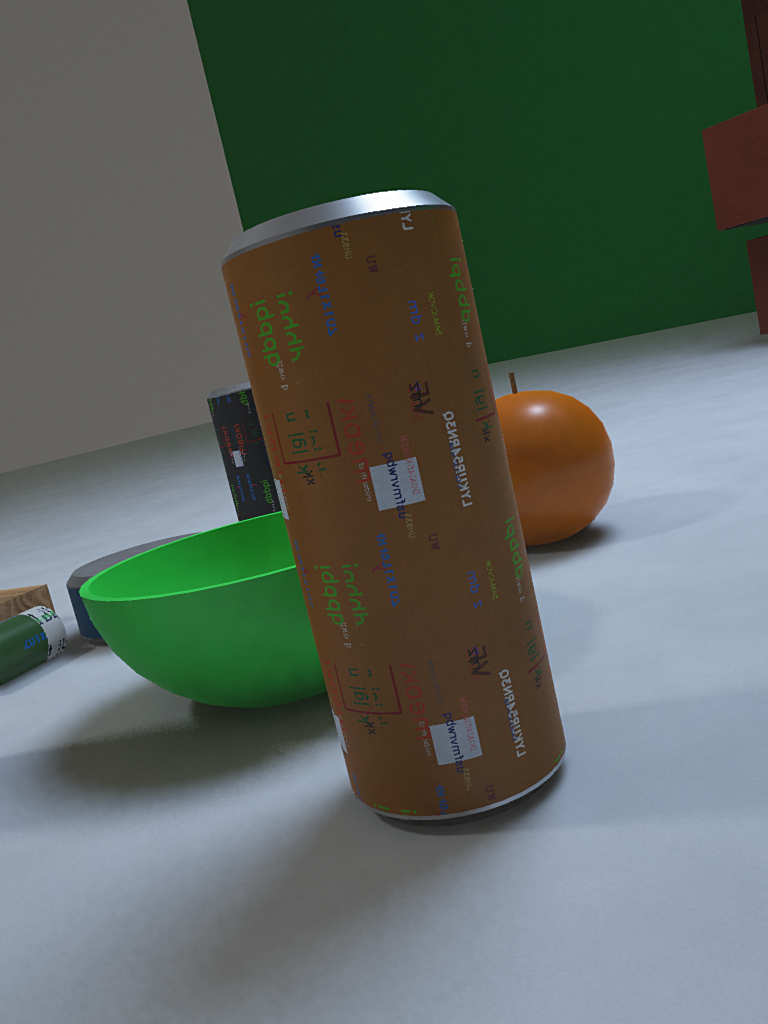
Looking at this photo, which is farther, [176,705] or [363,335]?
[176,705]

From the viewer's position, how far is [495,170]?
3.48 metres

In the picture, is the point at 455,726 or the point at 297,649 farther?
the point at 297,649

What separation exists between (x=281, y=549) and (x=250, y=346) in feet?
0.63

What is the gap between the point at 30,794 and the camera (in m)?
0.27

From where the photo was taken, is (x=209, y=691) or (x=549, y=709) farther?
(x=209, y=691)

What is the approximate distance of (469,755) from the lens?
188mm

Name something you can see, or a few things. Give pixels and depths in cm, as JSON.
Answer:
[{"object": "battery", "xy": [29, 641], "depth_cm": 40.4}]

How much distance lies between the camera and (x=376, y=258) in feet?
0.56

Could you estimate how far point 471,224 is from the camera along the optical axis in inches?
144.74

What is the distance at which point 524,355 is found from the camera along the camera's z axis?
3637 mm

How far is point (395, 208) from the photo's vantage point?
17.2 cm

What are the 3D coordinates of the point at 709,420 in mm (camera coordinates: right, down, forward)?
(260, -73, 705)

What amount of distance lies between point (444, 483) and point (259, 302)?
0.05m

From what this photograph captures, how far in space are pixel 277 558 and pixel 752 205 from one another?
107.3cm

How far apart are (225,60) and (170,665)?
534.8cm

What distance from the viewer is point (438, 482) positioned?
17.9 centimetres

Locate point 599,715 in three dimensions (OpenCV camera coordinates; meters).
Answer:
(0.057, 0.053, 0.232)
